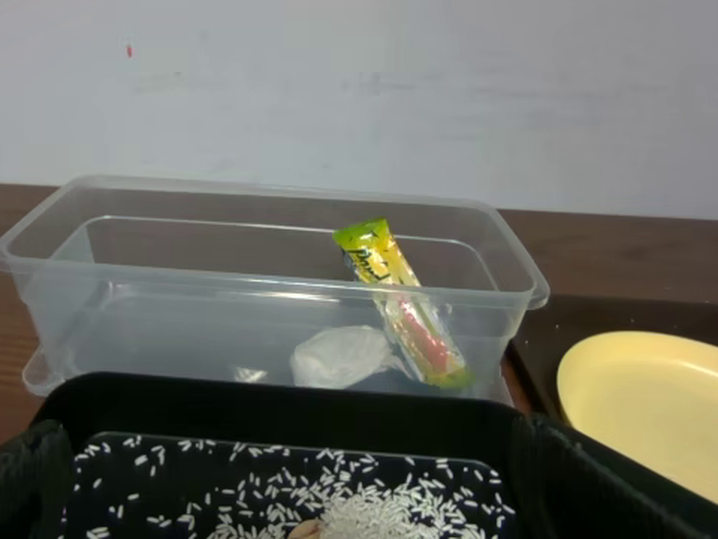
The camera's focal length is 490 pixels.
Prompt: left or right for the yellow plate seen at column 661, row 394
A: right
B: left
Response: A

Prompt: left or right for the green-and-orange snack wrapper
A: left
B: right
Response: B

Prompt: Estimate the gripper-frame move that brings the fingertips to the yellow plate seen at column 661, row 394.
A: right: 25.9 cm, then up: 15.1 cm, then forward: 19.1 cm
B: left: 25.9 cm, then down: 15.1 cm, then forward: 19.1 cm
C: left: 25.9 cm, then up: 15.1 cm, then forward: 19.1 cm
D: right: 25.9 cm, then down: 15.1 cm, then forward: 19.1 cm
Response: D

